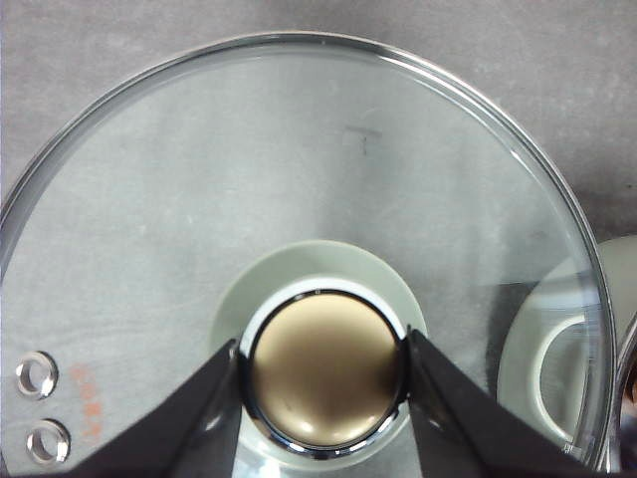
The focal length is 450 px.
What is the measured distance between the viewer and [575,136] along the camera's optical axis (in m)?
0.398

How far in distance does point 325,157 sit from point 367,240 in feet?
0.254

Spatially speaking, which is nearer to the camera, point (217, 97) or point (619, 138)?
point (217, 97)

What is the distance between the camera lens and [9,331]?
34.3cm

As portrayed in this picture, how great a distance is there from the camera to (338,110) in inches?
15.00

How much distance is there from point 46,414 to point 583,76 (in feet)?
1.707

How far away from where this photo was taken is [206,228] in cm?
36.4

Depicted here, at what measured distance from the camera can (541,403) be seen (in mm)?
248

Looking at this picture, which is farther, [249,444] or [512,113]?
[512,113]

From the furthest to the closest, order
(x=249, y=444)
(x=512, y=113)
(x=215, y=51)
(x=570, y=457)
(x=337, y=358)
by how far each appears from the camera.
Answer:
(x=512, y=113), (x=215, y=51), (x=249, y=444), (x=337, y=358), (x=570, y=457)

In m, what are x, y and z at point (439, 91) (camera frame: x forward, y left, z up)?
(0.179, -0.043, 0.058)

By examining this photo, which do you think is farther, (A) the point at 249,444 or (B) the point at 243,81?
(B) the point at 243,81

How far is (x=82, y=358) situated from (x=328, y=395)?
12.33 inches

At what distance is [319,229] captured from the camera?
37.3cm

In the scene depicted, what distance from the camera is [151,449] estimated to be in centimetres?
6.9

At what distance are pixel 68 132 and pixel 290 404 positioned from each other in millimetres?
129

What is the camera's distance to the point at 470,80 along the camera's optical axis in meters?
0.397

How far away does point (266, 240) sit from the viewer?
1.204ft

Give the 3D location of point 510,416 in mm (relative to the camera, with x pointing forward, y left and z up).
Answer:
(76, -30, -30)

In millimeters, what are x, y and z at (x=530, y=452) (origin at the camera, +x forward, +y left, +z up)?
(68, -30, -32)

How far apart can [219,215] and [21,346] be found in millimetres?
176

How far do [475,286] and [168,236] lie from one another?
253 mm

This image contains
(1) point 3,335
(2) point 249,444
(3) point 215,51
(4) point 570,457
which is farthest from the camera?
(1) point 3,335
